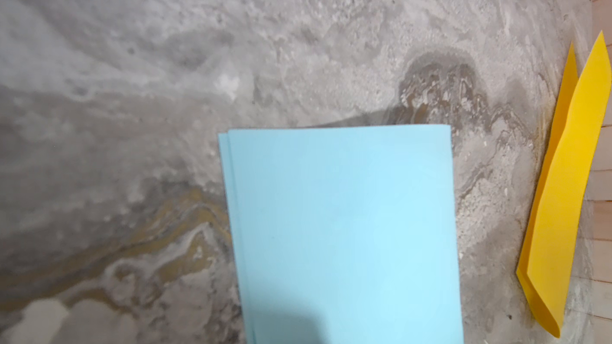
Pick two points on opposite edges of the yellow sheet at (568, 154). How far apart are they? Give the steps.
Physical span ≈ 24.6 cm
Endpoints: (535, 318), (588, 57)
Span in the image = sqrt((588 - 535)^2 + (318 - 57)^2) = 266 px
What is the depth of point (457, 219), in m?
0.160
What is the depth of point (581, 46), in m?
0.354
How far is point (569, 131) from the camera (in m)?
0.274
